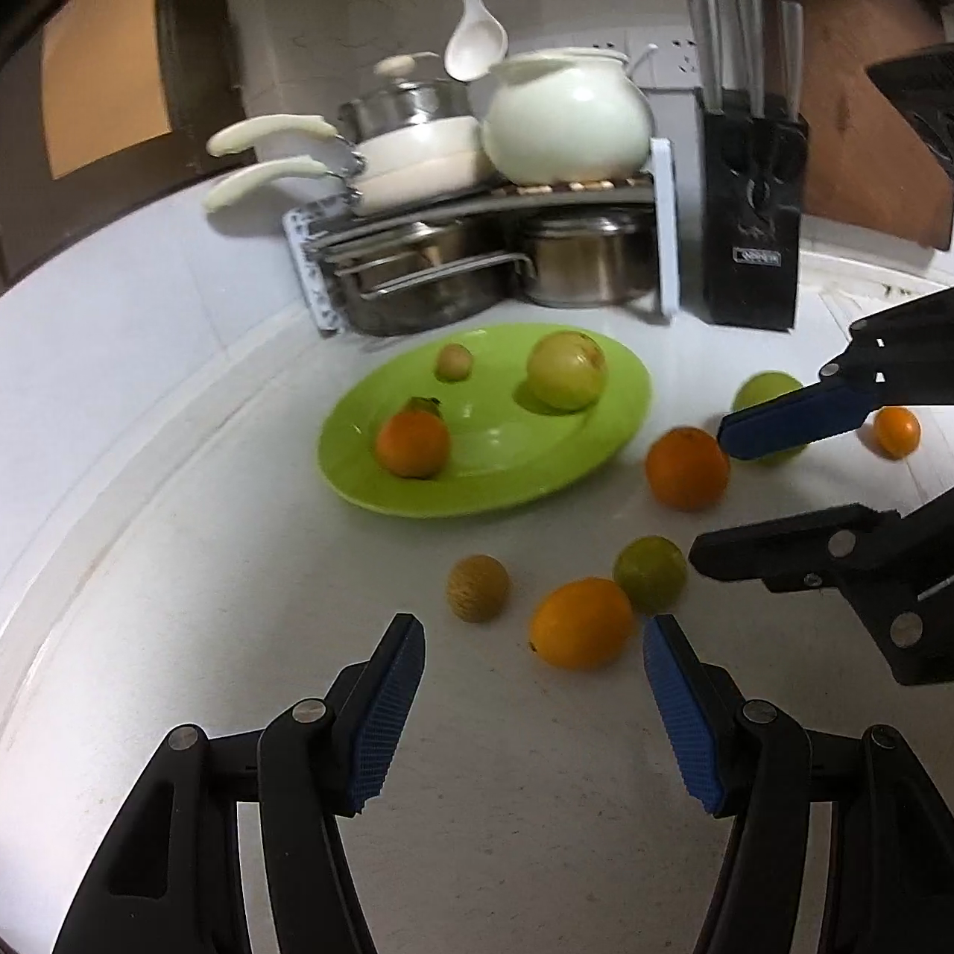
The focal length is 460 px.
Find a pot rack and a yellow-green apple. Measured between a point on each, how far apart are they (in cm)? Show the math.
Pot rack: at (494, 246), depth ≈ 42.6 cm
Yellow-green apple: at (565, 370), depth ≈ 25.6 cm
Offset across the image ≈ 20.4 cm
Depth offset = 42.6 − 25.6 = 17.0 cm
Straight-line distance = √(offset across the image² + depth offset²) = √(20.4² + 17.0²) = 26.6 cm
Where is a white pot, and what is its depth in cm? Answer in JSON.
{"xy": [565, 119], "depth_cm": 26.2}
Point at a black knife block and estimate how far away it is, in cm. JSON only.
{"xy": [751, 223], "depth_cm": 30.1}
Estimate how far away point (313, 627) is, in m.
0.197
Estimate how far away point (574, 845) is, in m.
0.120
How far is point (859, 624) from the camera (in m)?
0.156
